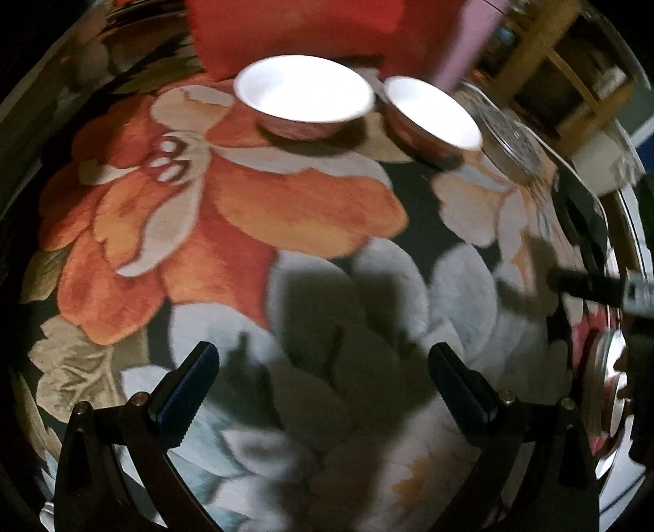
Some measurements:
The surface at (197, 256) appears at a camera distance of 16 centimetres.
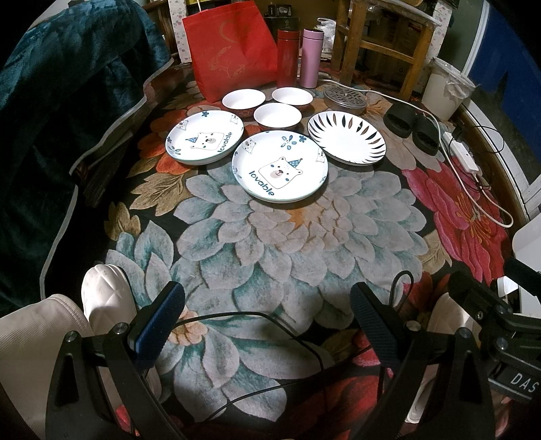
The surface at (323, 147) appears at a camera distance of 44 centimetres.
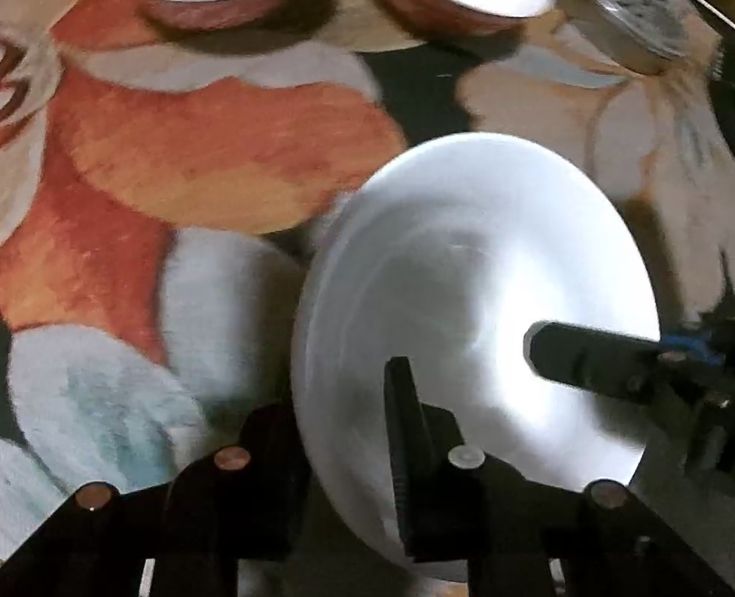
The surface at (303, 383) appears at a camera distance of 9 centimetres.
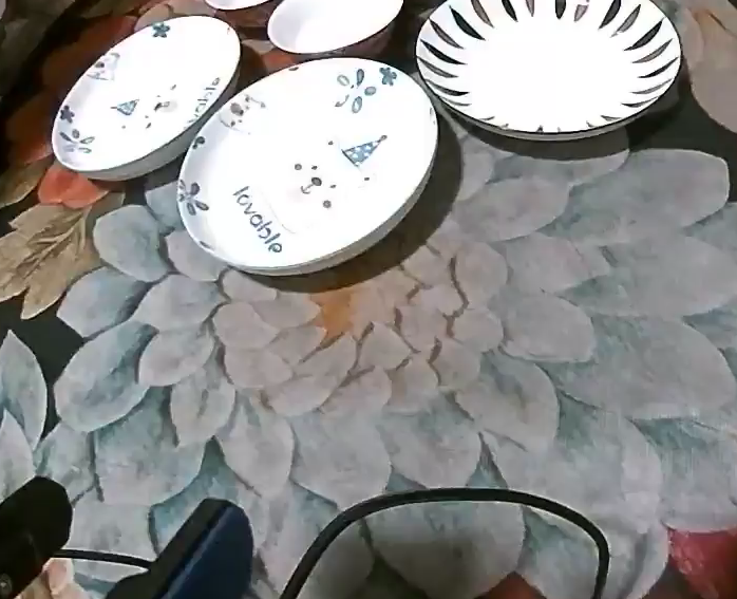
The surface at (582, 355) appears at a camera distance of 35 centimetres.
